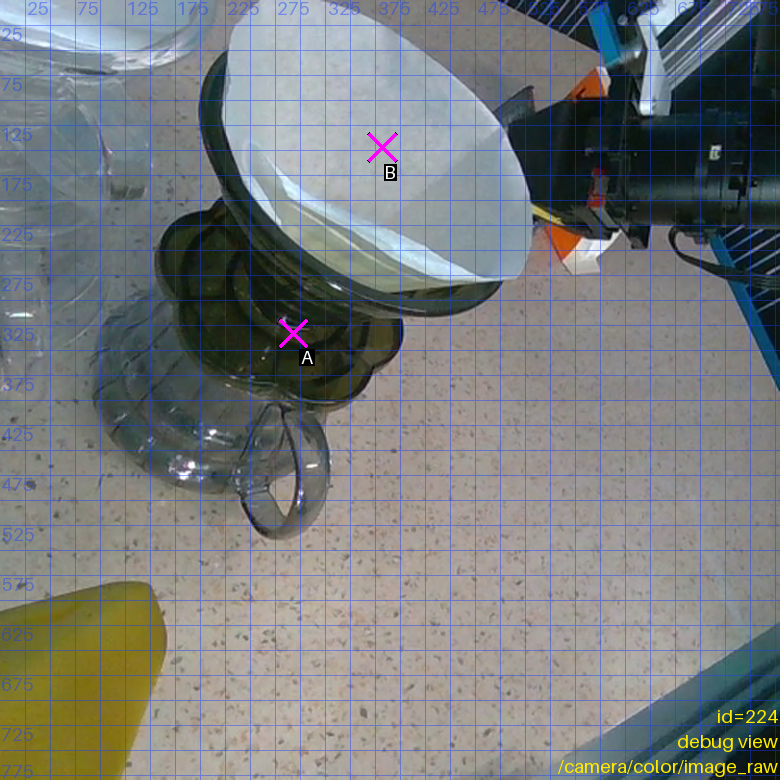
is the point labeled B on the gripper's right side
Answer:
No.
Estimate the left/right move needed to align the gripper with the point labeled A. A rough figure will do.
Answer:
Left: 68 mm.
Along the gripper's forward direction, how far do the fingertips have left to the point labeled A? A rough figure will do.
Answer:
~154 mm.
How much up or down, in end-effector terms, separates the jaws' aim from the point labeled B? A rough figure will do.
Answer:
Up: 48 mm.
